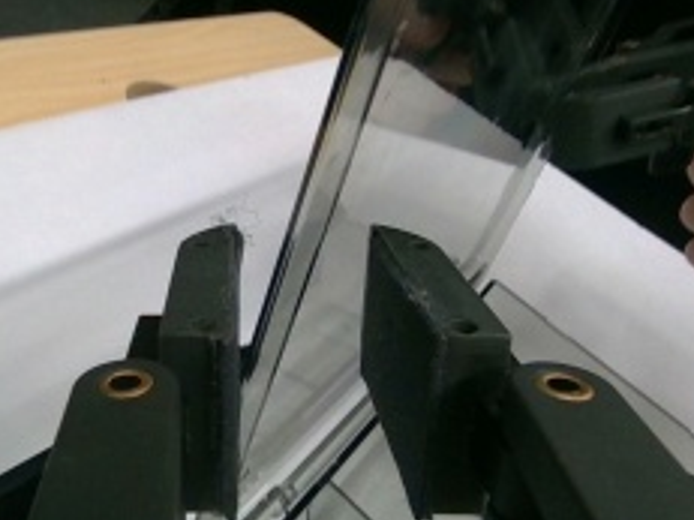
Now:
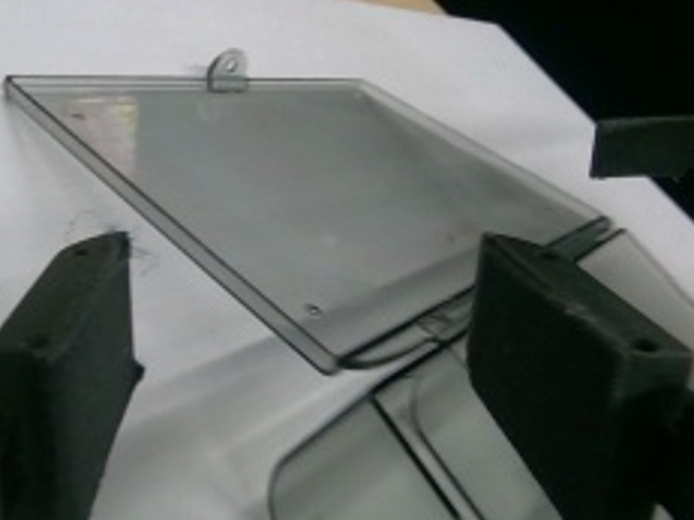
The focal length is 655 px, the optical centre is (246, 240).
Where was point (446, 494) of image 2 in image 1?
out of view
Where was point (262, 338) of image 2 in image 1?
hidden
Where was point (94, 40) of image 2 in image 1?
out of view
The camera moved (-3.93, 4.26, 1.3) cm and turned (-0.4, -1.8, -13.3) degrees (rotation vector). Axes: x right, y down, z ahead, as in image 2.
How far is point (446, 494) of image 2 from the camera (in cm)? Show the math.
Same point in image 1: out of view, so can't triangulate
Depth: about 17.1 cm
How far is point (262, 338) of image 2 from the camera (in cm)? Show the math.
Same point in image 1: hidden, so can't triangulate
Depth: about 17.4 cm
